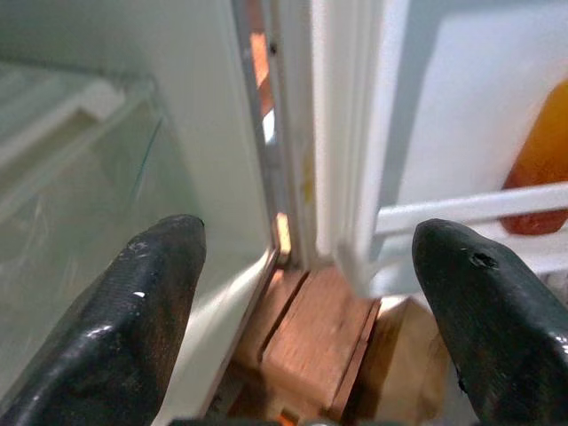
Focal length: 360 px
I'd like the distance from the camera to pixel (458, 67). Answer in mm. Depth: 252 mm.
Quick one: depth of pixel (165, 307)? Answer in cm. Looks like 7.0 cm.
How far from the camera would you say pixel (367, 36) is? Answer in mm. 168 mm.
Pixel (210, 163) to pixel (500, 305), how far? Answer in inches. Approximately 12.3 in.
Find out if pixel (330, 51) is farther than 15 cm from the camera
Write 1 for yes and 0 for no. 1
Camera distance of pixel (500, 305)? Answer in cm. 6.5 cm, roughly.
